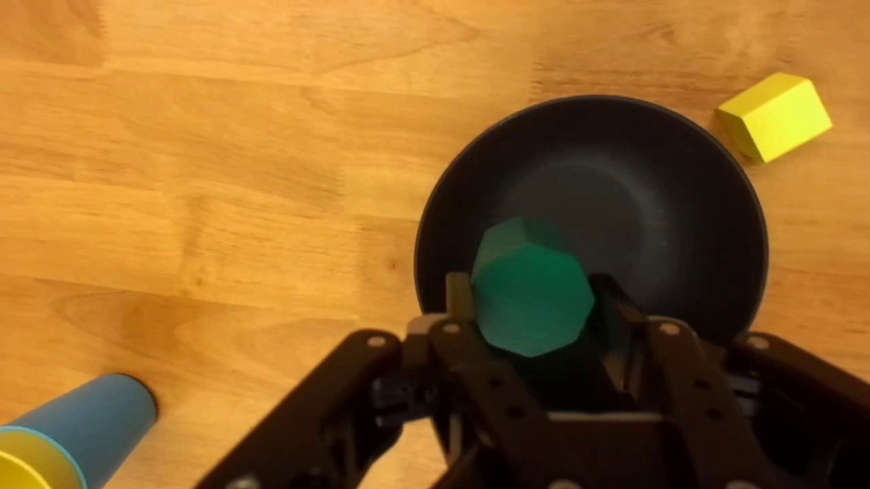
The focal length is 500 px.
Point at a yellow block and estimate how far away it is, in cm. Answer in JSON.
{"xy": [781, 119], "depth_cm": 25.1}
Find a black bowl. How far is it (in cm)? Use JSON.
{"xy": [590, 196], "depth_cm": 30.1}
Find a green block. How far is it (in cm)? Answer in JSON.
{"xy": [533, 319], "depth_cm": 15.8}
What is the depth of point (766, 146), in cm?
25.6
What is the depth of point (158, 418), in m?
0.402
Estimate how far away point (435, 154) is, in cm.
31.0
